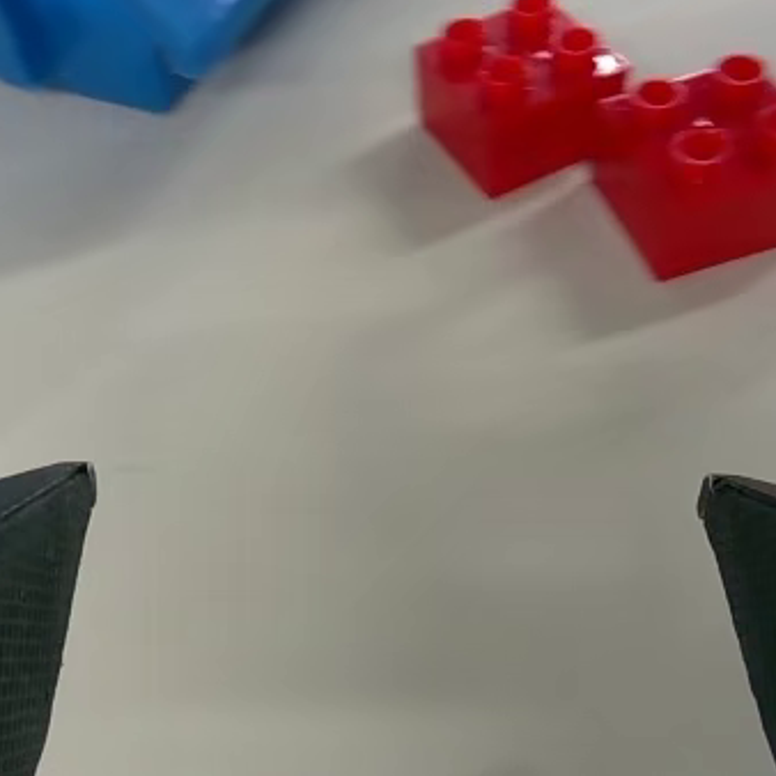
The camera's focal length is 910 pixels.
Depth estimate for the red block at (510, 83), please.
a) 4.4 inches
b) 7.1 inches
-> b
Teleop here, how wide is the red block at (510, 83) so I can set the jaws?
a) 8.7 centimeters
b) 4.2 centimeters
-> b
